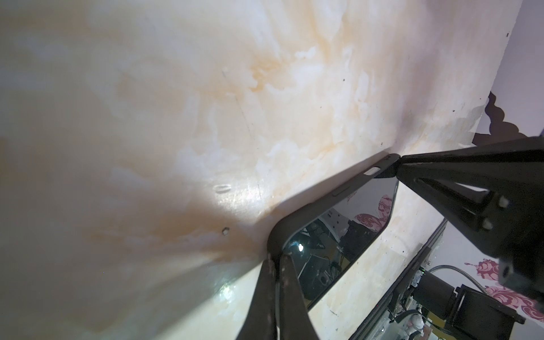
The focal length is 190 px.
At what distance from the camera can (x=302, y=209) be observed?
109 mm

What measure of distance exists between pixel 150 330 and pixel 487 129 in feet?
2.509

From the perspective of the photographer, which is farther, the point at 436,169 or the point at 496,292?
the point at 496,292

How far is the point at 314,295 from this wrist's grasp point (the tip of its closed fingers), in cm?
6.4

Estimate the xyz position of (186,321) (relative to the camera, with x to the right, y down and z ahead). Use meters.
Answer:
(-0.038, 0.064, 0.082)

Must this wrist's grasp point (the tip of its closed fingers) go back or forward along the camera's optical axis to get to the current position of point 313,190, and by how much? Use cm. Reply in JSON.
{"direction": "forward", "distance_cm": 2.0}

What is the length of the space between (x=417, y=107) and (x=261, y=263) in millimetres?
195

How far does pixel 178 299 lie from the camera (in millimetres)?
76

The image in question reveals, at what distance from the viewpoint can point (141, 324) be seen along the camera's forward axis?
2.74 inches

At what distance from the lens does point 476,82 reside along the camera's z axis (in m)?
0.325

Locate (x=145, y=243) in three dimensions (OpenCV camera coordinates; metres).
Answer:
(-0.043, 0.025, 0.063)

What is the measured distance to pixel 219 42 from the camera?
61 mm

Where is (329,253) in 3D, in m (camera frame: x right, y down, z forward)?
(0.039, 0.060, 0.134)

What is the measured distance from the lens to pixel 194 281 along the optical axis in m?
0.079

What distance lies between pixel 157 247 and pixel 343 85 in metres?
0.111

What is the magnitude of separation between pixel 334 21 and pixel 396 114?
0.103 m

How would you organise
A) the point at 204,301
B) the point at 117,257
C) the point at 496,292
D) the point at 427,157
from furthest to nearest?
the point at 496,292 → the point at 427,157 → the point at 204,301 → the point at 117,257

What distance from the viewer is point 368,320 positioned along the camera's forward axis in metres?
0.289

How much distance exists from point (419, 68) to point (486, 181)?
9.8cm

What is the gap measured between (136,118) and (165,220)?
0.033m

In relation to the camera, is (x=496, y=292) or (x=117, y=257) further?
(x=496, y=292)

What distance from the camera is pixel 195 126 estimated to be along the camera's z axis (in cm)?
6.3

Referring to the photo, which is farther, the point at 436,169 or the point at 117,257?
the point at 436,169

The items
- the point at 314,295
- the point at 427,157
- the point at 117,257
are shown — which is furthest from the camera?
the point at 427,157

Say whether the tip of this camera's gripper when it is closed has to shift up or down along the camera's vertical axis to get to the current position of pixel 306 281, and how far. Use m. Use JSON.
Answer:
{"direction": "down", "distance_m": 0.022}

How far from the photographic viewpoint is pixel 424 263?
438mm

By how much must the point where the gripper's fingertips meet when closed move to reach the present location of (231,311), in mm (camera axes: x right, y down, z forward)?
(-22, 21, 4)
